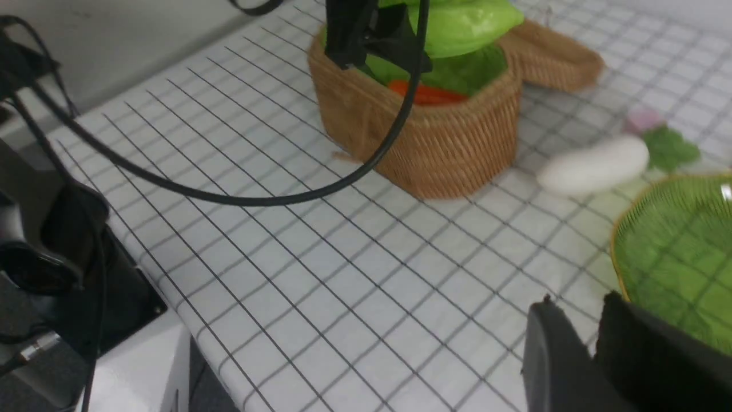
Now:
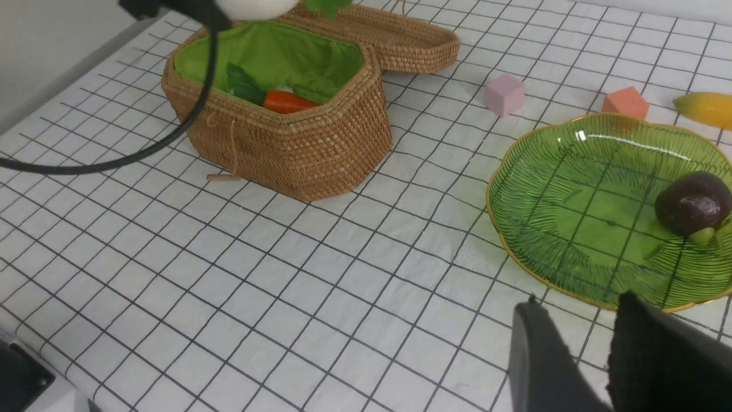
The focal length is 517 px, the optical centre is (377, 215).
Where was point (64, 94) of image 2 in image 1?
[210, 50]
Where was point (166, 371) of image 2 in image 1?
[266, 328]
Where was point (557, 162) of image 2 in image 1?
[691, 216]
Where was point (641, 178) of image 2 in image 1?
out of view
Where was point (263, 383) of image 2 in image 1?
[352, 365]
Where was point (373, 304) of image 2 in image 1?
[470, 317]
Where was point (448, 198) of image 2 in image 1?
[566, 228]
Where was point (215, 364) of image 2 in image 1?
[311, 334]
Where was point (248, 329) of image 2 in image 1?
[346, 309]
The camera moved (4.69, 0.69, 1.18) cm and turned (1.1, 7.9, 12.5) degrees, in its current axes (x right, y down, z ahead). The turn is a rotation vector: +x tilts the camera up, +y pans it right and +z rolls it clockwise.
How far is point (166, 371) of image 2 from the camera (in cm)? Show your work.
In image 1: (266, 328)
Lens distortion: small
Corrected for the turn = (266, 328) rotated by (-1.1, -7.9, -12.5) degrees = (218, 373)
Parallax in x = 218 - 166 = 52 px
Pixels from centre = 218 - 377 = -159 px
Depth = (focal length * move right - pixels from centre * move ahead) / parallax = (517 * 4.69 - (-159) * 1.18) / 52 = (2424.73 - (-187.62)) / 52 = 2612.35 / 52 = 50.2 cm
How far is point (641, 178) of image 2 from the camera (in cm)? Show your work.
In image 1: out of view, so can't triangulate
Depth by eye ~ 57.1 cm
